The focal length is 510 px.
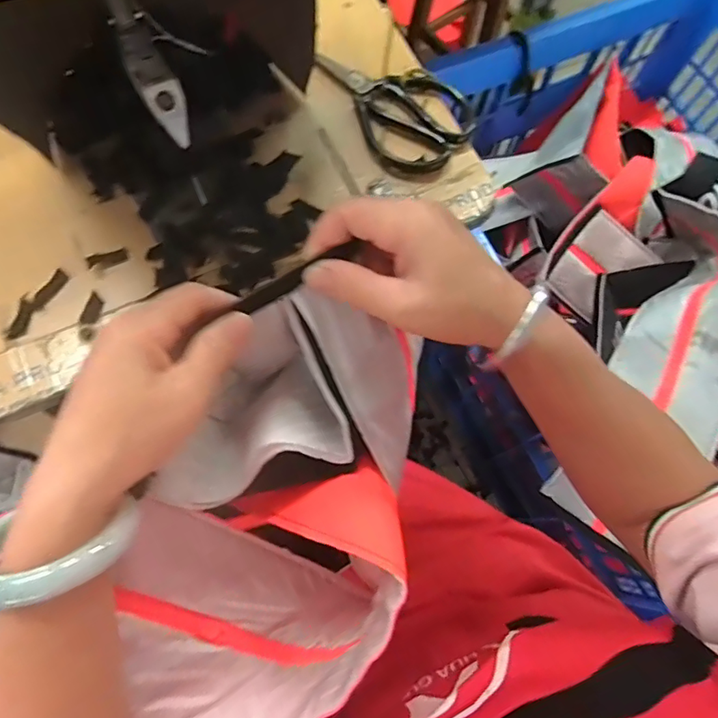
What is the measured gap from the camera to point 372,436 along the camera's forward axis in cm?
31.6

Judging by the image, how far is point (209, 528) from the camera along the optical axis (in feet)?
0.986

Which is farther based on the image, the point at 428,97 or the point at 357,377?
the point at 428,97

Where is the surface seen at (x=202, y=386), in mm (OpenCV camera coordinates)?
(-79, 14, 259)

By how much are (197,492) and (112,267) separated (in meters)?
0.240

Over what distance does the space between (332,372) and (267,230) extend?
0.199 meters

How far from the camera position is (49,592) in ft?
0.693

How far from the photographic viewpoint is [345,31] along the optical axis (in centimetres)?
51.1

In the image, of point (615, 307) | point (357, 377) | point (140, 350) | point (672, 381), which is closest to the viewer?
point (140, 350)

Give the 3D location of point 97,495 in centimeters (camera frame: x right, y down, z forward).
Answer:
(-11.3, 5.9, 21.9)

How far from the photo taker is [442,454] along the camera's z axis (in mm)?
1101

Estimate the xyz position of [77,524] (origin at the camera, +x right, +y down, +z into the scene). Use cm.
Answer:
(-12.0, 7.1, 21.5)

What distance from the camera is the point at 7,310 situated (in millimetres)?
411

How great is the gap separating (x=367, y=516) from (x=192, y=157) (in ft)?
1.154

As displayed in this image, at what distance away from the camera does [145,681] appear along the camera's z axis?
290 millimetres

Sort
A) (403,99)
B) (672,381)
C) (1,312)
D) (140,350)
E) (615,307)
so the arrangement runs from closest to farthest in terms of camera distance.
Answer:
(140,350) → (1,312) → (403,99) → (672,381) → (615,307)

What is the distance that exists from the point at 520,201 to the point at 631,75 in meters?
0.335

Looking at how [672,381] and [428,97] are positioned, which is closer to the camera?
[428,97]

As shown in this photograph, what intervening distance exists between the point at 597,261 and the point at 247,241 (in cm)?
52.3

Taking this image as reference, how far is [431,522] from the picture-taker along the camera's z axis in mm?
560

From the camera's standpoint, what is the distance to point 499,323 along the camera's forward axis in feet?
0.889

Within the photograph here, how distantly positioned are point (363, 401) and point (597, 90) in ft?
2.423

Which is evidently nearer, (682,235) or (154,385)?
(154,385)
